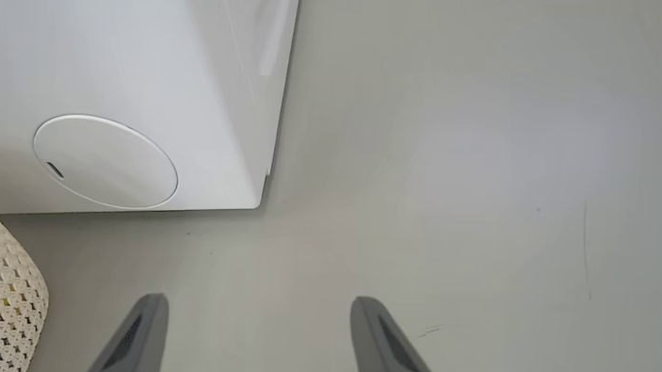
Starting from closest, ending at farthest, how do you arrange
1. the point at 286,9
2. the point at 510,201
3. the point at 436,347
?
the point at 436,347 → the point at 510,201 → the point at 286,9

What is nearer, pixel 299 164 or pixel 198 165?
pixel 198 165

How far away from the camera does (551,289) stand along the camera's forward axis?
0.334m

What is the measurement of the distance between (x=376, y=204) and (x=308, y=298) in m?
0.097

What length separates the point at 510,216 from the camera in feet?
1.223

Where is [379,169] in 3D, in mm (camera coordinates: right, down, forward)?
(38, -14, 413)

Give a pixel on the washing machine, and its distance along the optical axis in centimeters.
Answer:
(19, 17), 22.7 centimeters

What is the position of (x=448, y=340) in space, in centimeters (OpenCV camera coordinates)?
(7.5, 10.1, 31.6)

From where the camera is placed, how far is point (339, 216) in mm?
385

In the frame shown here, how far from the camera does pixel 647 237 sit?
35.3 centimetres

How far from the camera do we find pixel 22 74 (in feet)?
0.843

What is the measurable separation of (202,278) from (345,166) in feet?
0.509

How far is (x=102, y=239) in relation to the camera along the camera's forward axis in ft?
1.272

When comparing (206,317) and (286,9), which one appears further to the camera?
(286,9)

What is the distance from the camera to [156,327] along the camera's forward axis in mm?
84

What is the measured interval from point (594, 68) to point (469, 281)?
0.808 feet

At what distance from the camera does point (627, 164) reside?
1.295 feet

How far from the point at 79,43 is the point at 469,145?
309 millimetres
